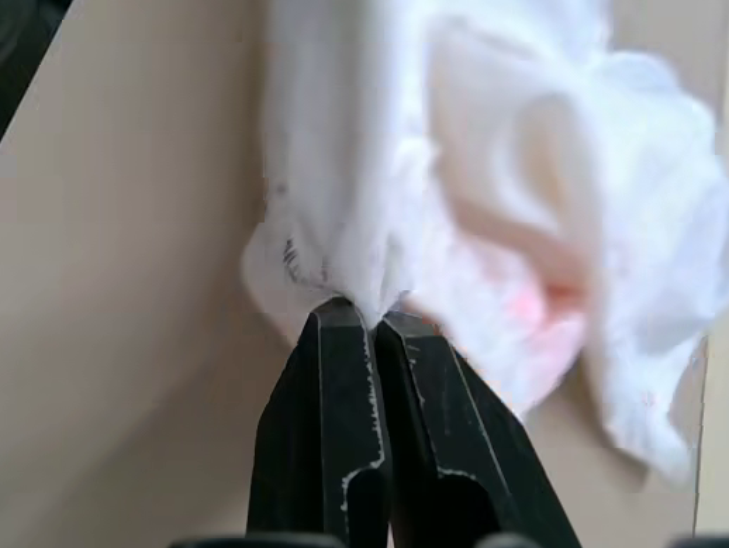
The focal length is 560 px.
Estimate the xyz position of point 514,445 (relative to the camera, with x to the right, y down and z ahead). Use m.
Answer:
(0.017, 0.019, 0.063)

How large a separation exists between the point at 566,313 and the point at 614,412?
0.06 metres

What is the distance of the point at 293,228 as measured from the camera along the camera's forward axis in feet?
0.33

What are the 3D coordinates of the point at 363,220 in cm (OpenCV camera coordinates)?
(0.0, -0.9, 9.0)

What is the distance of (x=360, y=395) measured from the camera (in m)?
0.07

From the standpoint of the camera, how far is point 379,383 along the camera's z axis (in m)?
0.07

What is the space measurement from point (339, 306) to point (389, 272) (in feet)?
0.04

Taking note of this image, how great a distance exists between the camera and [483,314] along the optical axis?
132 mm

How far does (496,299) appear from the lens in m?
0.14

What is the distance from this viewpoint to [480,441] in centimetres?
6.2

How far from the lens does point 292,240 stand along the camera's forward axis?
3.93 inches

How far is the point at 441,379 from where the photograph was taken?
0.07 metres

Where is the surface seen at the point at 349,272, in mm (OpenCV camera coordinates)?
(-2, 0, 88)

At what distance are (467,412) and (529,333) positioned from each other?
83 mm

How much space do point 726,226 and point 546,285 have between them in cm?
10.1

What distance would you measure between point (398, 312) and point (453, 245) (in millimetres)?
48

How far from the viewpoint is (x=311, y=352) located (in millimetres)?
71
